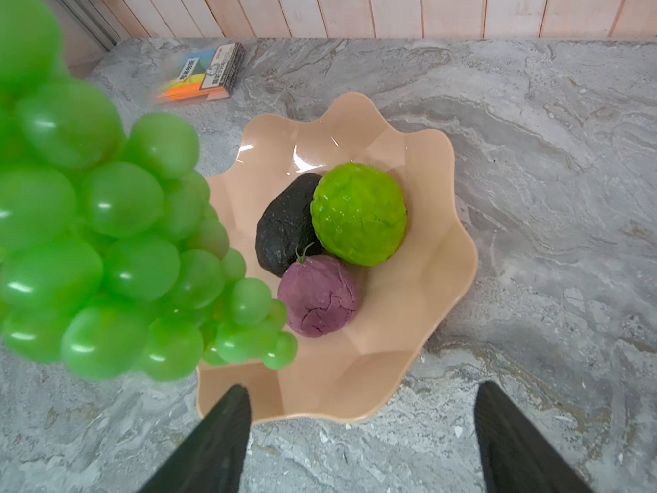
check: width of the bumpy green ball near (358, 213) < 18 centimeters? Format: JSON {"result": true}
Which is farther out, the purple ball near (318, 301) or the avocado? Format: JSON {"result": "avocado"}
